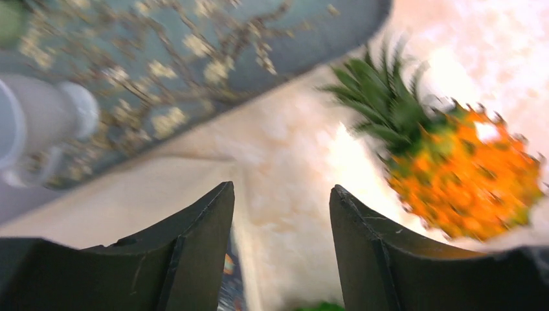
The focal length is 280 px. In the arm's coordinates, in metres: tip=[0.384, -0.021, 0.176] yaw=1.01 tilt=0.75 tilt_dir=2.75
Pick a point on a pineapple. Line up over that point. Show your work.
Pineapple: pixel (463, 176)
Where the gripper would land: (301, 155)
Gap right in the picture ≈ 0.121 m
Gap up in the picture ≈ -0.001 m
Picture right, in the arm's axes = (cos(yaw), sin(yaw)) = (cos(1.01), sin(1.01)) = (0.532, 0.847)
Picture up, in the arm's axes = (-sin(yaw), cos(yaw)) = (-0.847, 0.532)
Move = gap right × picture right + gap up × picture up = 0.121 × (0.532, 0.847) + (-0.001) × (-0.847, 0.532) = (0.065, 0.102) m
Goal = tip + move = (0.384, -0.021) + (0.065, 0.102) = (0.449, 0.081) m
Length of the move = √(0.065² + 0.102²) = 0.121 m
Lined up before moving (within 0.02 m)? 0.121 ≥ 0.02, so no
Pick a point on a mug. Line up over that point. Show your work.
Mug: pixel (48, 113)
Where the gripper would land: (301, 155)
Gap right in the picture ≈ -0.231 m
Gap up in the picture ≈ 0.044 m
Picture right, in the arm's axes = (cos(yaw), sin(yaw)) = (cos(1.01), sin(1.01)) = (0.532, 0.847)
Picture up, in the arm's axes = (-sin(yaw), cos(yaw)) = (-0.847, 0.532)
Move = gap right × picture right + gap up × picture up = -0.231 × (0.532, 0.847) + 0.044 × (-0.847, 0.532) = (-0.160, -0.172) m
Goal = tip + move = (0.384, -0.021) + (-0.160, -0.172) = (0.224, -0.193) m
Length of the move = √((-0.160)² + (-0.172)²) = 0.235 m
Lined up before moving (within 0.02 m)? 0.235 ≥ 0.02, so no
